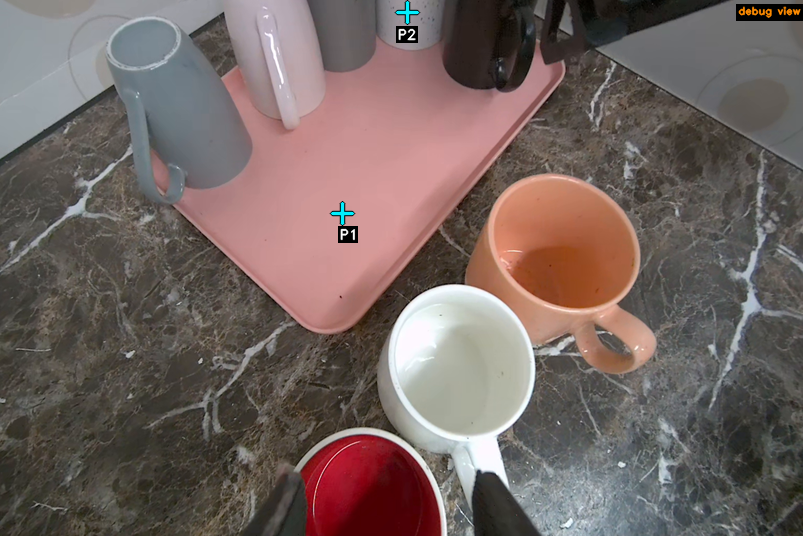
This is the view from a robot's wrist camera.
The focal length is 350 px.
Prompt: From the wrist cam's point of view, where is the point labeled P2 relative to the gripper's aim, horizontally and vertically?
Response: 2.4 centimetres right, 16.6 centimetres up

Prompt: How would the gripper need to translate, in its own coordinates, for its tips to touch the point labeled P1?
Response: 4.0 centimetres left, 0.4 centimetres up, 25.6 centimetres forward

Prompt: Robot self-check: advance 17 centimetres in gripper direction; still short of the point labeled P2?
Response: yep

